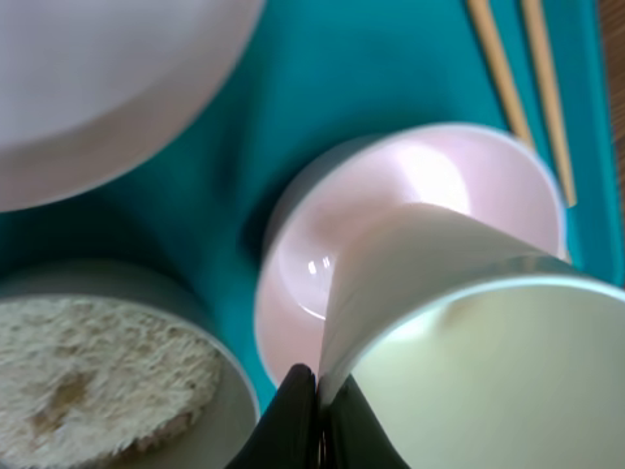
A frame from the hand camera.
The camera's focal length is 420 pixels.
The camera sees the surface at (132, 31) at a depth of 130 mm.
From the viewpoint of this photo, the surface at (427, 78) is 167 mm away.
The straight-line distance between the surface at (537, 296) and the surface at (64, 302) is 157 mm.
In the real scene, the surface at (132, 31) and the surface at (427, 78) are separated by 108 mm, point to point.
